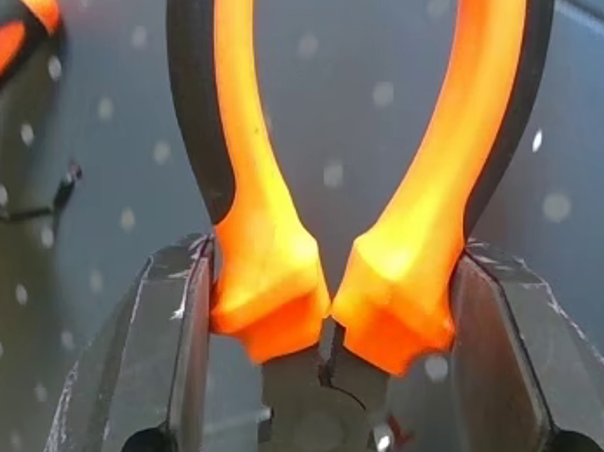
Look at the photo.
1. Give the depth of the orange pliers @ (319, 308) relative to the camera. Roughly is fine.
It's about 13 centimetres away.
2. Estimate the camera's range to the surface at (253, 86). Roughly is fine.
I'd say 12 centimetres.
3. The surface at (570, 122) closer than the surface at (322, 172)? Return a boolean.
true
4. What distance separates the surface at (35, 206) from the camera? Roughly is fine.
It's about 23 centimetres away.
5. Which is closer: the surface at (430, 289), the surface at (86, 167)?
Closer: the surface at (430, 289)
